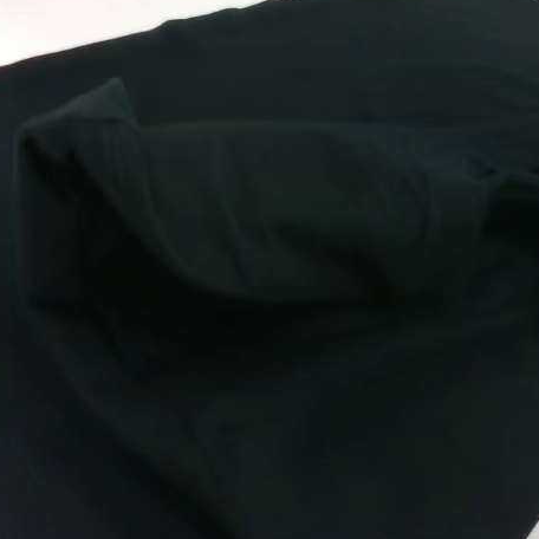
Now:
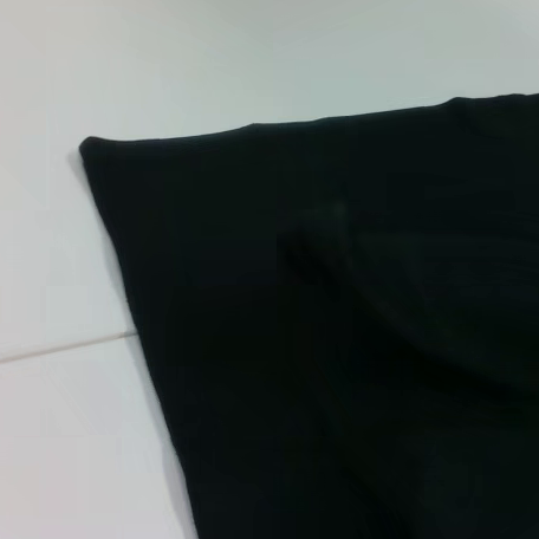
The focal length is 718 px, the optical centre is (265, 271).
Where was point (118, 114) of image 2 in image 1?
out of view
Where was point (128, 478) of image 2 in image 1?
out of view
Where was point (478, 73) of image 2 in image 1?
[216, 1]
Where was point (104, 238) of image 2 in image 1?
out of view
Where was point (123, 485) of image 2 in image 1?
out of view
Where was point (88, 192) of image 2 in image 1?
out of view
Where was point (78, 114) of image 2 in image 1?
out of view
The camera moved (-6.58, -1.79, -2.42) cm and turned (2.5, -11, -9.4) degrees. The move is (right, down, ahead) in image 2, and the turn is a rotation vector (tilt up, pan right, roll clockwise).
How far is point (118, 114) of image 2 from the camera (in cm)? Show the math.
Match in image 1: out of view, so can't triangulate
Depth: about 46.9 cm
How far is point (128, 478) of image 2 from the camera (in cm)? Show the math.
Match in image 1: out of view, so can't triangulate
Depth: about 26.7 cm
